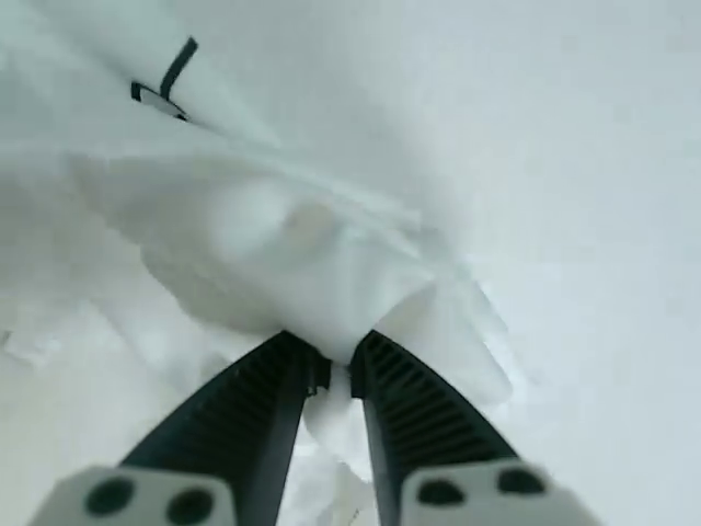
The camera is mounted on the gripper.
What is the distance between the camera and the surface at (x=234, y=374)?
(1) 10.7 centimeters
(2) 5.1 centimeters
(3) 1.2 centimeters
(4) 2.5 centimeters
(1) 10.7 centimeters
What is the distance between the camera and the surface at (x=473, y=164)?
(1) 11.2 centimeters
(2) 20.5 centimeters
(2) 20.5 centimeters
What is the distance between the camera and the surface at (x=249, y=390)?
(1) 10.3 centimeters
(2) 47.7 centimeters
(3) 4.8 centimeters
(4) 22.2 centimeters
(1) 10.3 centimeters
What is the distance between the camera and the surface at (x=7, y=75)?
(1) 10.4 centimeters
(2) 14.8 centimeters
(2) 14.8 centimeters
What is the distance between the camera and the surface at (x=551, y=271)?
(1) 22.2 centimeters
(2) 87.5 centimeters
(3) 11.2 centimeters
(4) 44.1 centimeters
(1) 22.2 centimeters
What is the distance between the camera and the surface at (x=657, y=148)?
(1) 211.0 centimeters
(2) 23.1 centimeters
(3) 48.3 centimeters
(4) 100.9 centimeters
(2) 23.1 centimeters
